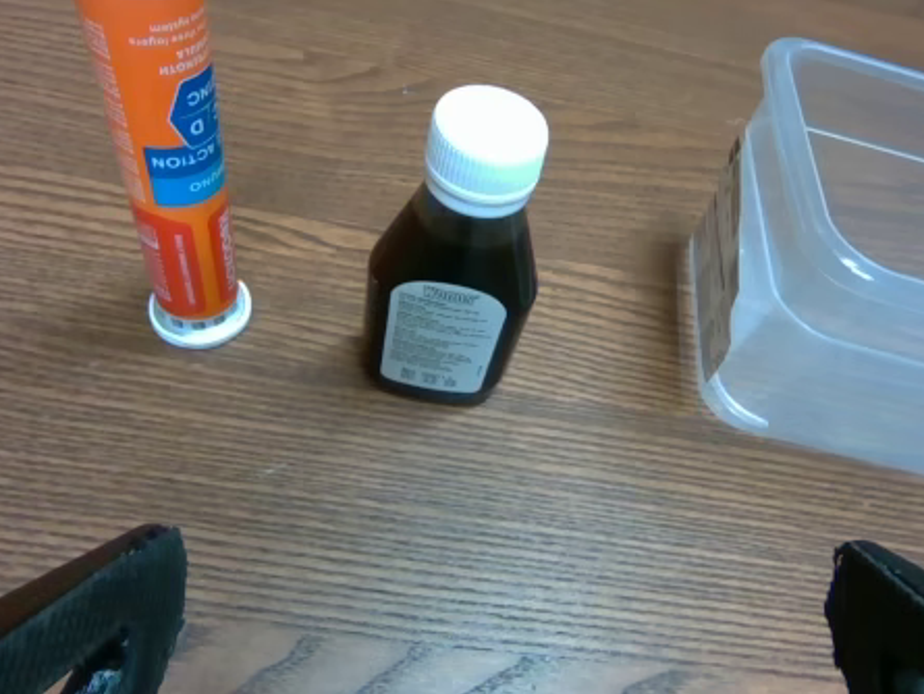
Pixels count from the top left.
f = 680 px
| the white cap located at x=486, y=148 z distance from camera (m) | 0.160 |
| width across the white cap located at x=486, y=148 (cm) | 2.8 |
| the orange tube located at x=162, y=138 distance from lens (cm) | 16.9 |
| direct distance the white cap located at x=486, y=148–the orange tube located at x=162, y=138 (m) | 0.083 |
